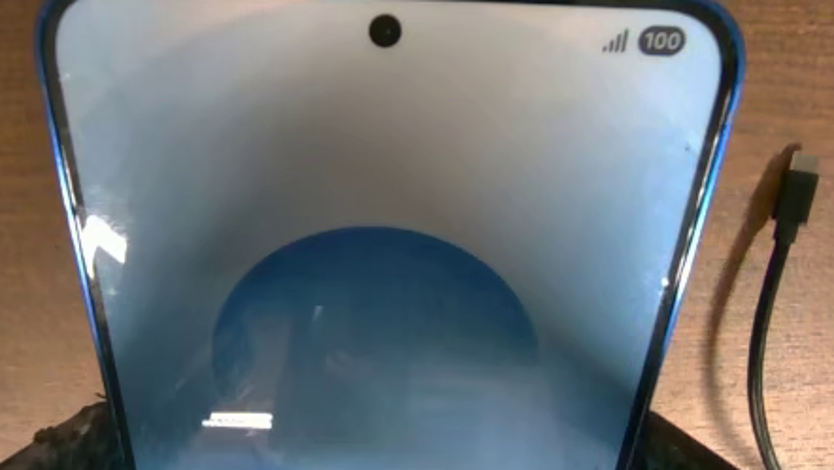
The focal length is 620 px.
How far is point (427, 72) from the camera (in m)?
0.065
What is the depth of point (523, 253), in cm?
7.4
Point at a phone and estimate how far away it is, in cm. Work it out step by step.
Location: (389, 163)
Edge pixels: (79, 263), (685, 275)
Size in the image = √((685 − 79)² + (275 − 263)²) = 606 px
True size ≈ 7.5 cm
Distance = focal length × true size / size in the image = 620 × 7.5 / 606 = 7.7 cm
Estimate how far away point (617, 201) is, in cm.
7.0
